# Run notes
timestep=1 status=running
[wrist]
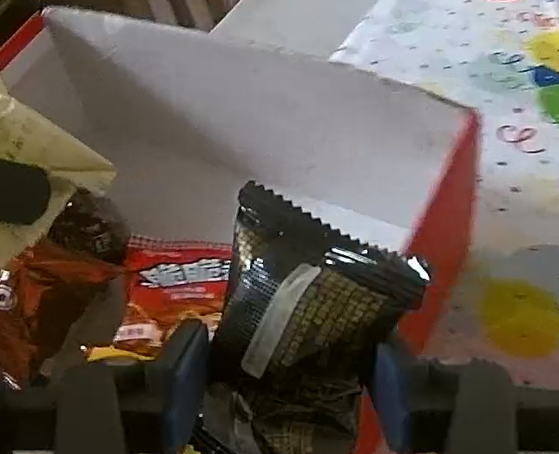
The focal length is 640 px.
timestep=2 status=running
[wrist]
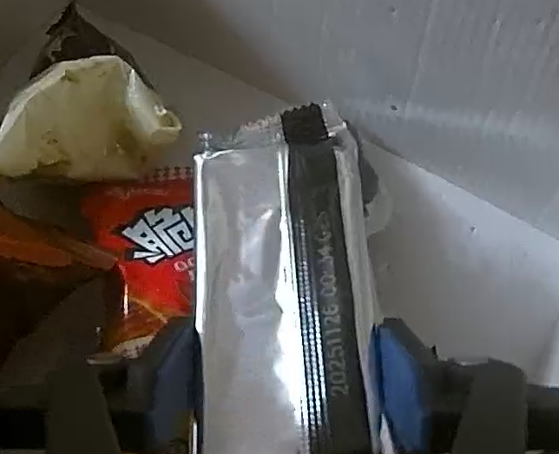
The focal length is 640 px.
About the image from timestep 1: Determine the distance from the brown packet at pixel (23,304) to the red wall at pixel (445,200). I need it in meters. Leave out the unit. 0.207
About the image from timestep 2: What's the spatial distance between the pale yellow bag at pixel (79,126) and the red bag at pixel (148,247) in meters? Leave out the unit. 0.052
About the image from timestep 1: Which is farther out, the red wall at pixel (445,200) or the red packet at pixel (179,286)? red packet
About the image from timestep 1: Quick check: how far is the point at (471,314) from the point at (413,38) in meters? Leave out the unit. 0.224
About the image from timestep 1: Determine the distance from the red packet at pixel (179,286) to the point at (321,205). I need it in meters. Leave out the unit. 0.105
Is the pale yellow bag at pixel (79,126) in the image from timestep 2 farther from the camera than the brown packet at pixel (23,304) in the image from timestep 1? No
